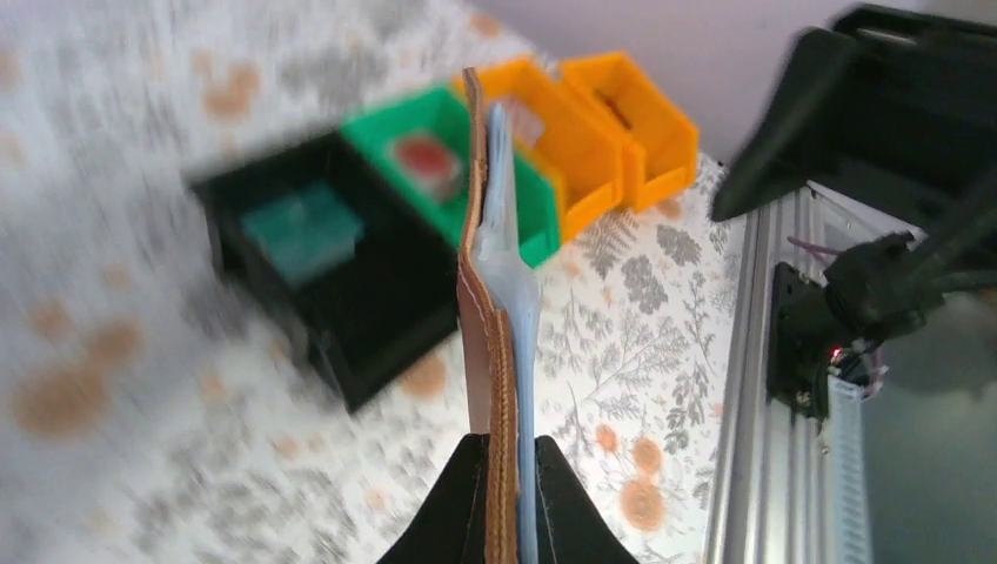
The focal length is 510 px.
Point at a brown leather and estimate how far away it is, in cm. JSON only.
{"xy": [500, 541], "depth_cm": 6.7}
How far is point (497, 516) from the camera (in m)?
0.07
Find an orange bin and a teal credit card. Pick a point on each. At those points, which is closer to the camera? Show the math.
Orange bin: pixel (607, 82), depth: about 61.9 cm
Teal credit card: pixel (306, 228), depth: about 39.6 cm
Compare the depths: 39.6 < 61.9
Answer: teal credit card
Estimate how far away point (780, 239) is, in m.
0.67
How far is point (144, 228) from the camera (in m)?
0.37
